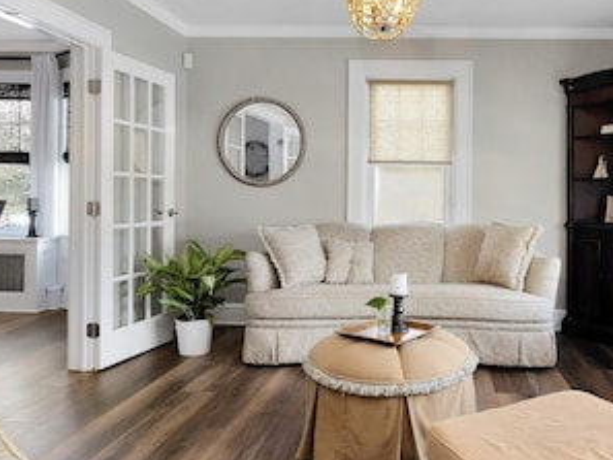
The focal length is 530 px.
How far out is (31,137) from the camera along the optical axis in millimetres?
6234

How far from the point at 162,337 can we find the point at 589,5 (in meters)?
4.20

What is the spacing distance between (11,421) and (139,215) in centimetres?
164

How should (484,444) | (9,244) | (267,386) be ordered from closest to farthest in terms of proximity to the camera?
(484,444)
(267,386)
(9,244)

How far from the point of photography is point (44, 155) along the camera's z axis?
6.20m

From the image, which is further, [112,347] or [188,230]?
[188,230]

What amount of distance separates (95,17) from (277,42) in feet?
4.81

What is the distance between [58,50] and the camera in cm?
612

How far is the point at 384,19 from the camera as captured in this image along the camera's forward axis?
234 centimetres

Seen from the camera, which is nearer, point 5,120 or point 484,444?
point 484,444

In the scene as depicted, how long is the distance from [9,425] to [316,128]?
2876mm

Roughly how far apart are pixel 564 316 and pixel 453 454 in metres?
3.21

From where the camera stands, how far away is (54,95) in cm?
617

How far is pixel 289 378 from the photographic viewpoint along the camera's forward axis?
364cm

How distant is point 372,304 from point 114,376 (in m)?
2.06

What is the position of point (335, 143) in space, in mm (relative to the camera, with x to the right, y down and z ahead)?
(298, -774, 4666)

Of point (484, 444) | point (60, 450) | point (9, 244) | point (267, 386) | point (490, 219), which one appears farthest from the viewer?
point (9, 244)

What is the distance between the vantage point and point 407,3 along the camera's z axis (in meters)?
2.31

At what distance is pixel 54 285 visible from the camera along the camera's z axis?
6182mm

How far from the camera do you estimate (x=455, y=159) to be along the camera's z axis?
439 cm

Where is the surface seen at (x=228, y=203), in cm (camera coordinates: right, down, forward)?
(-62, -26, 497)

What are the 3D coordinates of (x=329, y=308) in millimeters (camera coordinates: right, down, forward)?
(211, 554, 3907)

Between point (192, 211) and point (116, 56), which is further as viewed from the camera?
point (192, 211)
